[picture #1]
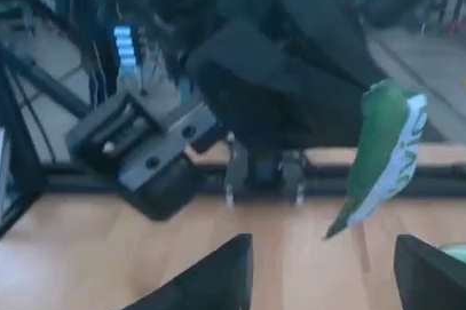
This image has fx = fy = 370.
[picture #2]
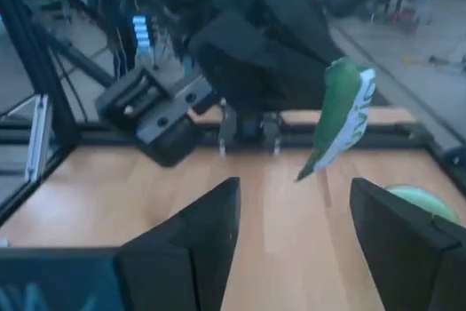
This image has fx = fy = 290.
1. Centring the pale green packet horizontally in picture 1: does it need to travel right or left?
left
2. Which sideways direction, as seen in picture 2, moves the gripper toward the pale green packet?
right
